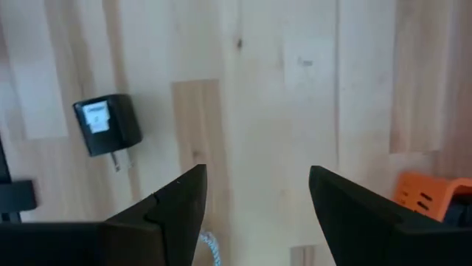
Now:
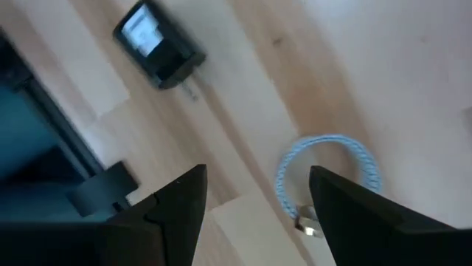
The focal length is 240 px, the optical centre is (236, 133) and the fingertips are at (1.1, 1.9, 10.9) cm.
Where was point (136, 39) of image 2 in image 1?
[89, 119]
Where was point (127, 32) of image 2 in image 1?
[85, 111]
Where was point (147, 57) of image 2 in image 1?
[93, 134]
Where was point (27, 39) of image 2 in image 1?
out of view
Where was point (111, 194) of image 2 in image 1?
[7, 205]
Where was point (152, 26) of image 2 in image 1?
[106, 117]
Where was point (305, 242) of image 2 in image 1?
out of view
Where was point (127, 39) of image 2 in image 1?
[83, 115]
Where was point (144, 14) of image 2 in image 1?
[104, 106]
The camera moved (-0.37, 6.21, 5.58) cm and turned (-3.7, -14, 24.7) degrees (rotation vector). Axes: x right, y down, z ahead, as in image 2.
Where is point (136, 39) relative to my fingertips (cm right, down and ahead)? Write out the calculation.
Same point in image 1: (89, 119)
Lens distortion: small
With the camera's turn undone = (89, 119) rotated by (3.7, 14, -24.7) degrees = (163, 151)
Shift in y = 151 - 39 = 112 px
Pixels from centre = 151 - 133 = 18 px
Depth = (focal length * move down - pixels from centre * move ahead) / shift = (240 * 6.21 - 18 * 5.58) / 112 = (1490.4 - 100.44) / 112 = 1389.96 / 112 = 12.4 cm
Right of the camera = (x - centre x) * depth / focal length = (136 - 236) * 12.4 / 240 = -5.2 cm
Down from the camera = (y - centre y) * depth / focal length = (39 - 133) * 12.4 / 240 = -4.9 cm
From the fingertips = (right, down, depth) - fingertips = (-5.2, -4.9, 12.4) - (1.1, 1.9, 10.9) = (-6.3, -6.8, 1.5) cm
Is that point where the fingertips would close? no
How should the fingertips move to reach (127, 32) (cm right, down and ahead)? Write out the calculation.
Same point in image 1: (85, 111)
Lens distortion: small
With the camera's turn undone = (85, 111) rotated by (3.7, 14, -24.7) degrees = (157, 146)
Shift in y = 146 - 32 = 114 px
Pixels from centre = 146 - 133 = 13 px
Depth = (focal length * move down - pixels from centre * move ahead) / shift = (240 * 6.21 - 13 * 5.58) / 114 = (1490.4 - 72.54) / 114 = 1417.86 / 114 = 12.4 cm
Right of the camera = (x - centre x) * depth / focal length = (127 - 236) * 12.4 / 240 = -5.6 cm
Down from the camera = (y - centre y) * depth / focal length = (32 - 133) * 12.4 / 240 = -5.2 cm
From the fingertips = (right, down, depth) - fingertips = (-5.6, -5.2, 12.4) - (1.1, 1.9, 10.9) = (-6.7, -7.1, 1.5) cm
Is that point where the fingertips would close? no
